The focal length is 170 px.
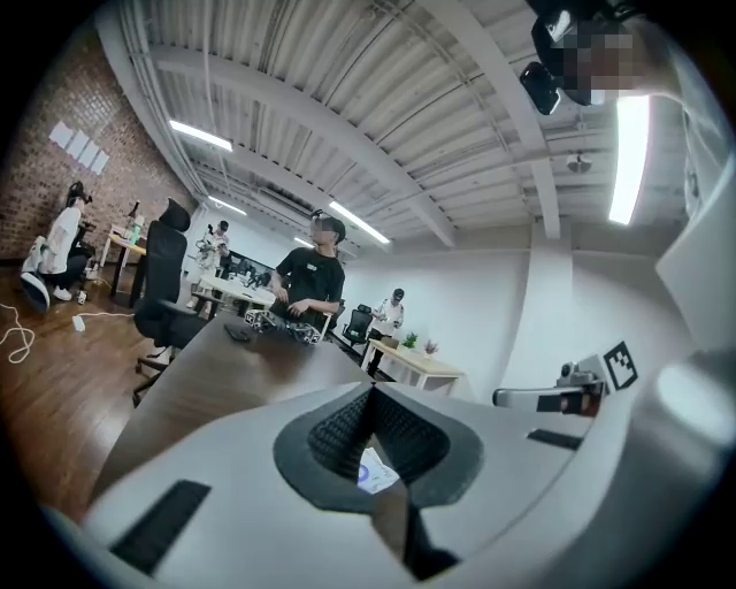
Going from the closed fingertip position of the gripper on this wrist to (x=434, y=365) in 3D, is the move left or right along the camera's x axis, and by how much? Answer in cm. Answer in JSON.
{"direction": "right", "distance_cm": 77.4}

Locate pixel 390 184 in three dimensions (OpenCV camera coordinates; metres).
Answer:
(0.264, -1.445, 2.041)

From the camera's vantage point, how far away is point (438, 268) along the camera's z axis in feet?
9.874

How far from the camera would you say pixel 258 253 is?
4.720 metres

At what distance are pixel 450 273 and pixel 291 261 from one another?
2522 millimetres

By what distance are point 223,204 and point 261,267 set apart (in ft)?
7.154

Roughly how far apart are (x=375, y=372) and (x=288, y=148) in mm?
4060

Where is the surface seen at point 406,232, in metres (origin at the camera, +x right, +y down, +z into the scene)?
(0.797, -1.368, 3.655)

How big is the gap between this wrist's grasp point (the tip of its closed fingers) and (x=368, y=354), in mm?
2336

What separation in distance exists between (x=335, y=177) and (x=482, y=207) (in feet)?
7.920

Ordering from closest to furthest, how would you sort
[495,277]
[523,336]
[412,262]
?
[523,336], [495,277], [412,262]

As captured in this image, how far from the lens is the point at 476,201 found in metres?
2.063

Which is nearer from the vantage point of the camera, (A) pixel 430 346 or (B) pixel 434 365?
(B) pixel 434 365

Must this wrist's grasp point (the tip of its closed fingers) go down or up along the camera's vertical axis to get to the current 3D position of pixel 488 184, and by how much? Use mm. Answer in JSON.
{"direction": "up", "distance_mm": 1434}

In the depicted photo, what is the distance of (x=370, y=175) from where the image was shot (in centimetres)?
234.9

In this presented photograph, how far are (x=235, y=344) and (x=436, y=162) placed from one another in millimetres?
2548

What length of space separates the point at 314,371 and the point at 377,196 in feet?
9.708

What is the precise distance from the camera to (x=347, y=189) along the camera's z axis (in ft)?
9.360

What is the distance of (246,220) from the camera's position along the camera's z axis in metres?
4.322

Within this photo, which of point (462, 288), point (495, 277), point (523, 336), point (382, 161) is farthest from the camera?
point (462, 288)

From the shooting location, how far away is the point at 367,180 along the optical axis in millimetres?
2476

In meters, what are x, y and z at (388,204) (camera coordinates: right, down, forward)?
(0.319, -1.627, 2.890)

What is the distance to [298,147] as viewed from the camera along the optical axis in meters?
2.104

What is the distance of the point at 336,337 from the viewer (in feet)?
15.159

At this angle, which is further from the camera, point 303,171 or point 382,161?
point 303,171

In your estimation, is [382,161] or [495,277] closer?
[382,161]

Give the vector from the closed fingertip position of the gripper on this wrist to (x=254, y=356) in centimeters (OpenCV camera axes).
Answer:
(-44.3, 17.7, 45.7)
